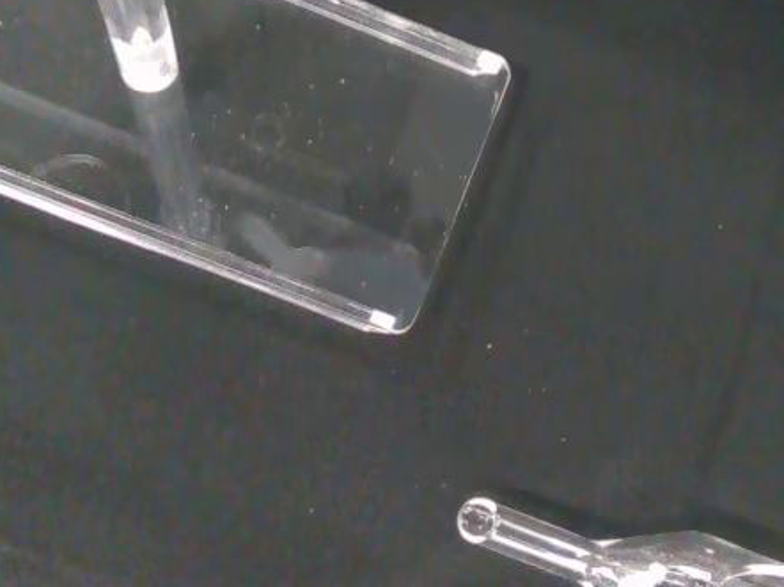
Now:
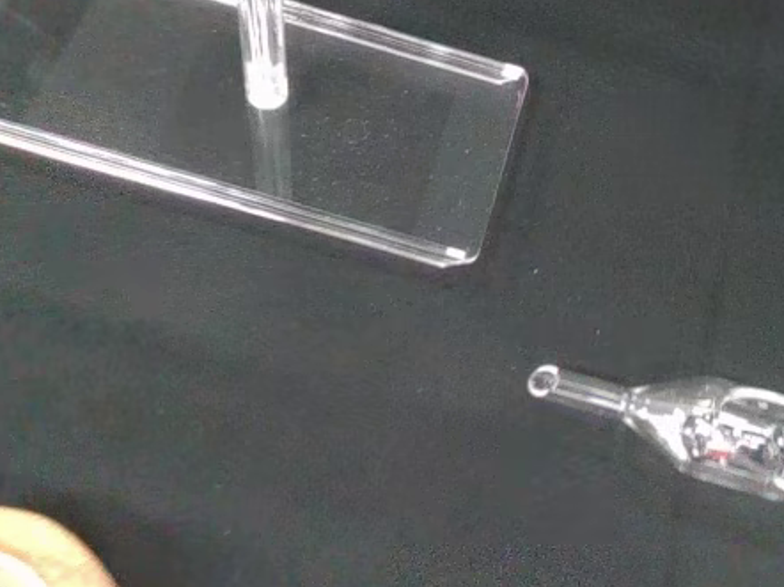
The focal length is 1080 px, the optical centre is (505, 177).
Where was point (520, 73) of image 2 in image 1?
[500, 65]
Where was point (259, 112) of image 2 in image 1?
[136, 97]
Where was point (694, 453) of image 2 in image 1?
out of view
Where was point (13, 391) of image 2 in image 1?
out of view
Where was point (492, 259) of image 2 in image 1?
[432, 328]
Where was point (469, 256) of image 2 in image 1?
[400, 324]
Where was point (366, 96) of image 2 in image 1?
[289, 82]
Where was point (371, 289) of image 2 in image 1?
[263, 361]
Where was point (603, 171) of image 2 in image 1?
[597, 211]
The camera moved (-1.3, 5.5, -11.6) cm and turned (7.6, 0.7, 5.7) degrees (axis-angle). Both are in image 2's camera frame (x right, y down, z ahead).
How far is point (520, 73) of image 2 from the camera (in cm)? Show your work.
Same point in image 1: (500, 65)
Lens distortion: small
Corrected for the turn = (500, 65) rotated by (-7.6, -0.7, -5.7) degrees = (483, 210)
Shift in y = 210 - 73 = 137 px
Pixels from centre = 210 - 177 = 33 px
Depth = (focal length × move down - pixels from centre × move ahead) / shift = (1080 × 5.5 - 33 × (-11.6)) / 137 = (5940 - (-382.8)) / 137 = 6322.8 / 137 = 46.2 cm
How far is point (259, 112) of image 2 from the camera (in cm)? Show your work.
Same point in image 1: (136, 97)
Lens distortion: small
Corrected for the turn = (136, 97) rotated by (-7.6, -0.7, -5.7) degrees = (122, 278)
Shift in y = 278 - 112 = 166 px
Pixels from centre = 278 - 177 = 101 px
Depth = (focal length × move down - pixels from centre × move ahead) / shift = (1080 × 5.5 - 101 × (-11.6)) / 166 = (5940 - (-1171.6)) / 166 = 7111.6 / 166 = 42.8 cm
